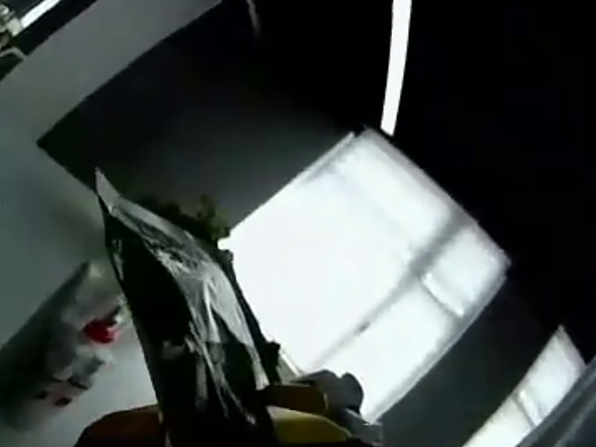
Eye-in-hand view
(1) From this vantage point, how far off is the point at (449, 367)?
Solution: The z-distance from the camera to the point at (449, 367) is 2.25 m.
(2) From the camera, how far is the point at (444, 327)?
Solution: The point at (444, 327) has a depth from the camera of 2.40 m.
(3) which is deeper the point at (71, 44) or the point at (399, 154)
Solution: Looking at the point at (71, 44) and the point at (399, 154), the one further back is the point at (399, 154).
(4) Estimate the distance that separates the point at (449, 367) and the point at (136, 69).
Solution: The straight-line distance between the point at (449, 367) and the point at (136, 69) is 4.13 m.
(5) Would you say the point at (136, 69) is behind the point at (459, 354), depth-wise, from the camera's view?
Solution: yes
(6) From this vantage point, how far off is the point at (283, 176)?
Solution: In this image, the depth of the point at (283, 176) is roughly 2.92 m.
